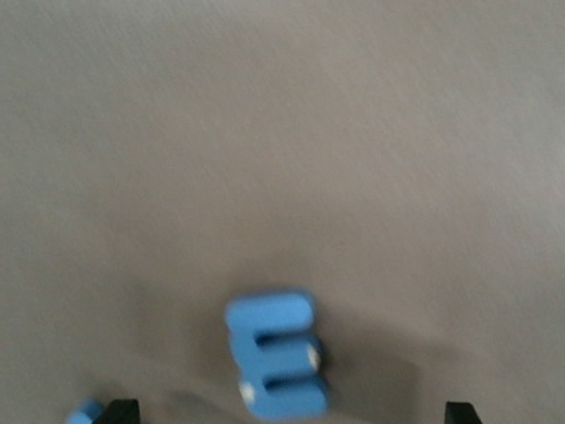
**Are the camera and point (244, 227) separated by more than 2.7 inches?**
yes

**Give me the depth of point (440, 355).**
6.0 inches

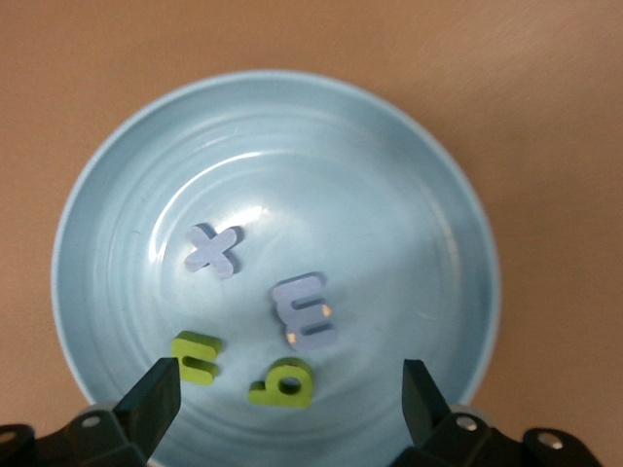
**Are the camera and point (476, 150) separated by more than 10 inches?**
no

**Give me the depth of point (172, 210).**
7.3 inches

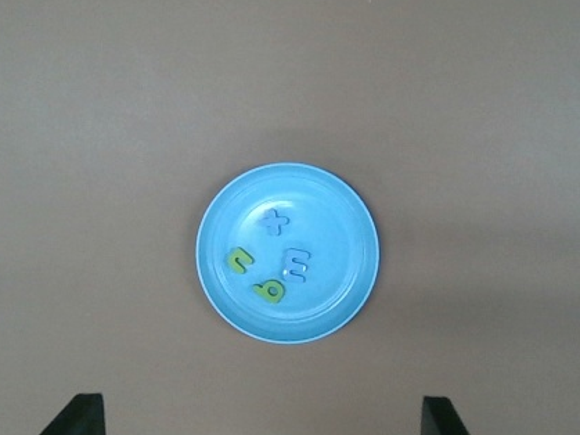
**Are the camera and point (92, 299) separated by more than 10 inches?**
yes

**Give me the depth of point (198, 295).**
24.3 inches

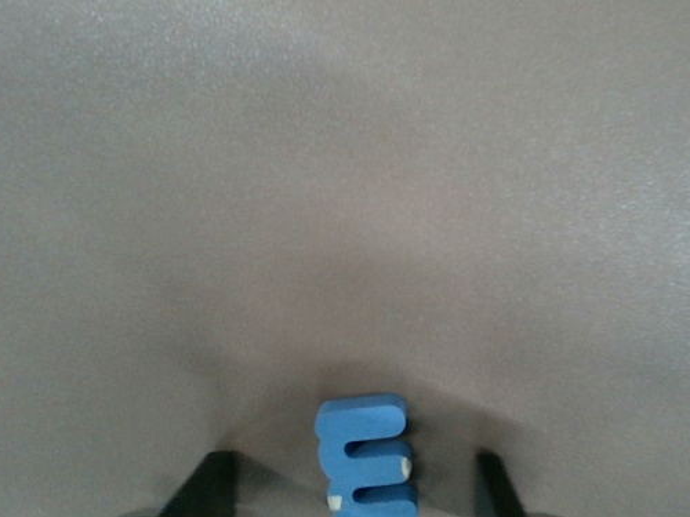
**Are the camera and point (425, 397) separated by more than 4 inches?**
yes

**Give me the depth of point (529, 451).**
5.5 inches

